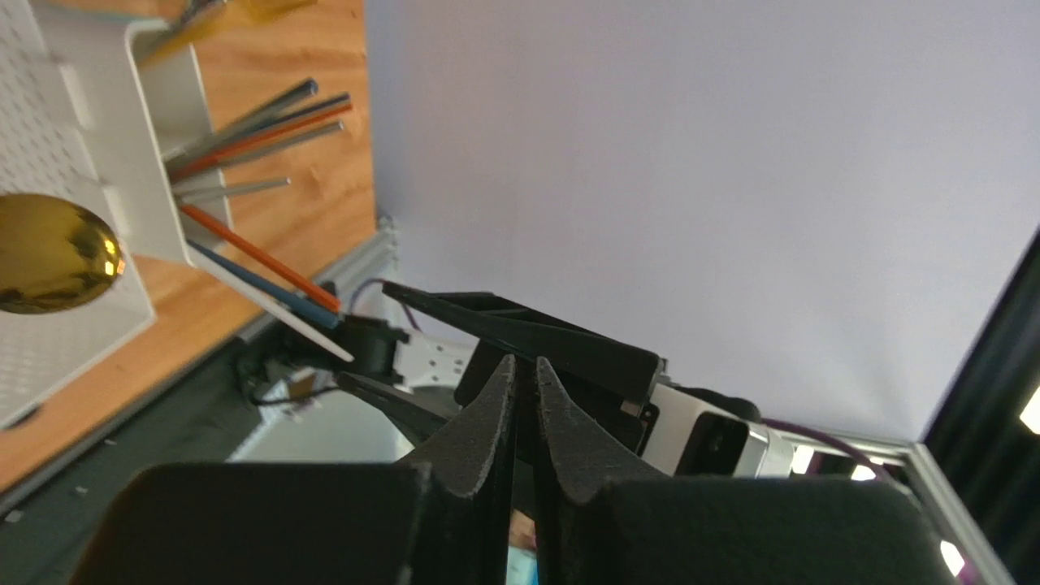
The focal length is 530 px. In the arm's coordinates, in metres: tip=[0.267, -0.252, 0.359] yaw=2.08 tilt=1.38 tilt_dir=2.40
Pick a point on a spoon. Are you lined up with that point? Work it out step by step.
Spoon: pixel (62, 265)
Going straight down, the gripper lands at: (90, 303)
Error right in the image ≈ -0.002 m
Error up in the image ≈ 0.016 m
Image right, in the arm's axes = (cos(yaw), sin(yaw)) = (cos(2.08), sin(2.08)) = (-0.487, 0.873)
Image up, in the arm's axes = (-sin(yaw), cos(yaw)) = (-0.873, -0.487)
Move = error right × image right + error up × image up = -0.002 × (-0.487, 0.873) + 0.016 × (-0.873, -0.487) = (-0.013, -0.010) m
New position = tip + move = (0.267, -0.252) + (-0.013, -0.010) = (0.254, -0.262) m
Distance to move = √((-0.013)² + (-0.010)²) = 0.016 m
Lined up (within 0.02 m)? 0.016 < 0.02, so yes
